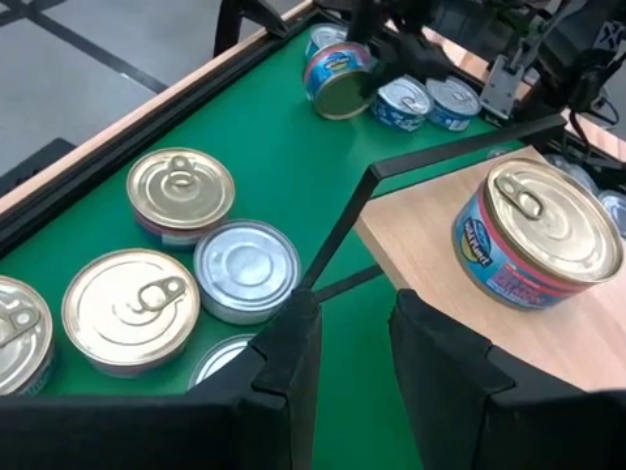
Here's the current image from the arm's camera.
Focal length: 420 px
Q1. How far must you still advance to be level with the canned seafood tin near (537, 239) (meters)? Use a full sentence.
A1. The fingertips would come level with the canned seafood tin near (537, 239) after a forward move of 0.115m.

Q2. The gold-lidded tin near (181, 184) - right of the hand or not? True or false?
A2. false

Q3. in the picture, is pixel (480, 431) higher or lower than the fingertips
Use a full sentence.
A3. Pixel (480, 431) is lower in the picture.

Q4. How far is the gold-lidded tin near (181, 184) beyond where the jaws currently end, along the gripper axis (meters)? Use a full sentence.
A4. Depth-wise, along the approach, the gold-lidded tin near (181, 184) lies in front of the fingers by 0.258m.

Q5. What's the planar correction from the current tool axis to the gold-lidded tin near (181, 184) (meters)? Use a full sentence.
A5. It's 0.124m to the left and 0.024m down in the gripper's frame.

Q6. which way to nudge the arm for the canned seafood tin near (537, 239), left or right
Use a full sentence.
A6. Horizontally, the canned seafood tin near (537, 239) is offset from the gripper to the right.

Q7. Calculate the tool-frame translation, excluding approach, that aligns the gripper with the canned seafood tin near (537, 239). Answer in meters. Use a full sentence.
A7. It's 0.109m to the right and 0.021m down in the gripper's frame.

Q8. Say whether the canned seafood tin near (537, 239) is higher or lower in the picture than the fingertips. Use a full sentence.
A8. The canned seafood tin near (537, 239) is higher in the picture.

